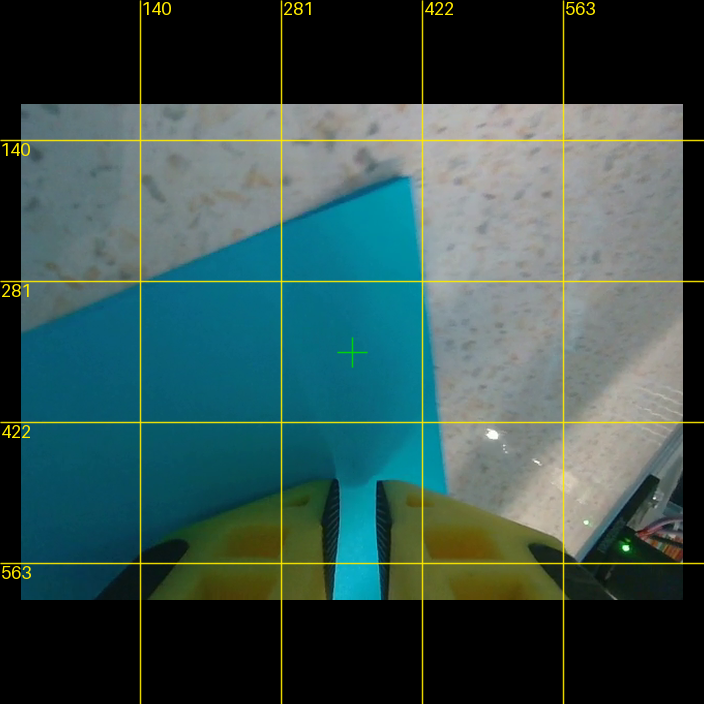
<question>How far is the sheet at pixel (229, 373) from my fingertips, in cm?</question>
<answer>approximately 4.5 centimetres</answer>
